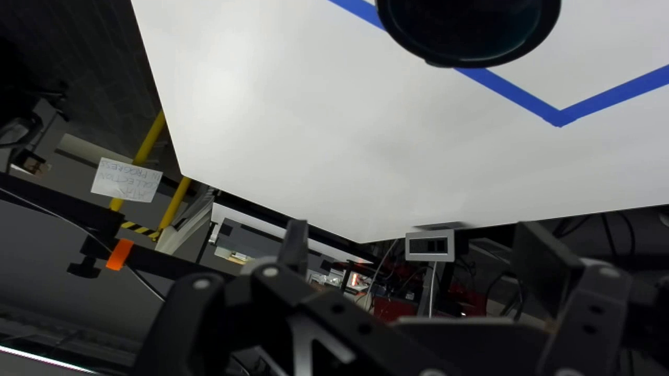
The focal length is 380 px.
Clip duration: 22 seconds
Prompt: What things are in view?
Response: A white tabletop with blue lines, a dark round object, a black gripper, yellow poles, a sheet of paper, a small grey box and cables are in view.

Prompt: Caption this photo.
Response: Gripper camera view of a taped white tabletop

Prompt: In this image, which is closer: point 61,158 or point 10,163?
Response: Point 10,163.

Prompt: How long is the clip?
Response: 22 seconds

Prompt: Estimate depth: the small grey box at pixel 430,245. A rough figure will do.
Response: 3 feet.

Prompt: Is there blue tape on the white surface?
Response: Yes, there are blue tape lines on the white surface.

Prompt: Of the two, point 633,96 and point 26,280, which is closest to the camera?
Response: Point 633,96.

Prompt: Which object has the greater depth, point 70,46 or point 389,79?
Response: Point 70,46.

